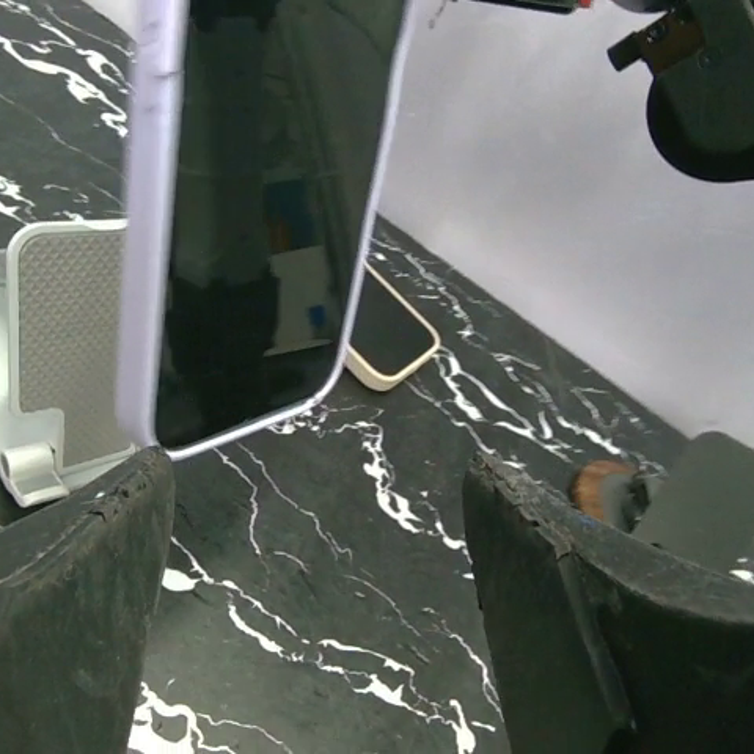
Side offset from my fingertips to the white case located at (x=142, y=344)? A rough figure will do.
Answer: left 0.04 m
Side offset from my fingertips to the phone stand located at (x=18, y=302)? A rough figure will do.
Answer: left 0.09 m
